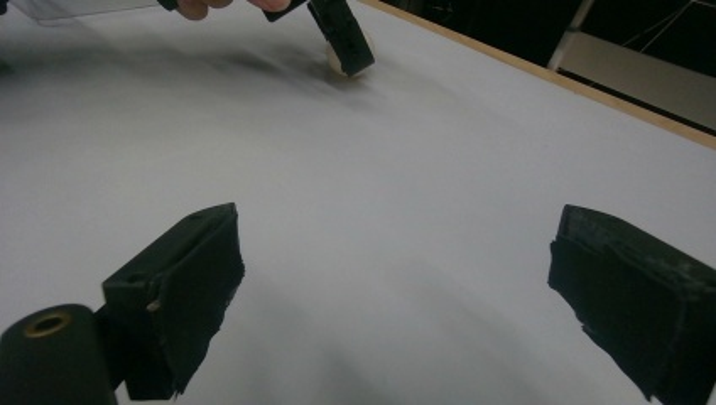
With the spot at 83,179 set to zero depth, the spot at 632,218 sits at 1.8 inches.
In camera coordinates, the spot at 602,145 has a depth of 11.5 inches.
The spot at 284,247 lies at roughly 6.8 inches from the camera.
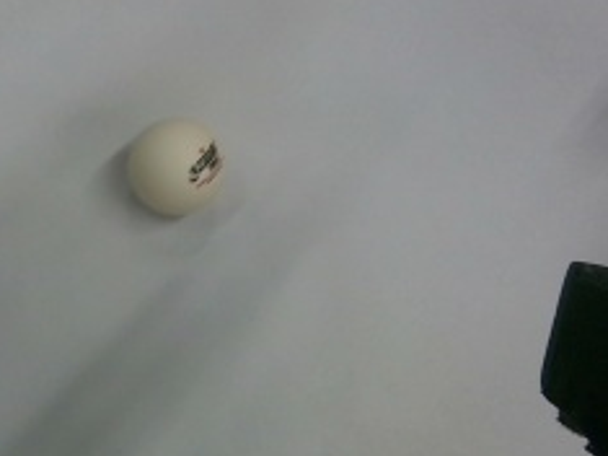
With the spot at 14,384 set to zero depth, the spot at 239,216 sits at 1.9 inches.
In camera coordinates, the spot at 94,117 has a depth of 9.8 inches.
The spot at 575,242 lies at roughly 11.6 inches from the camera.
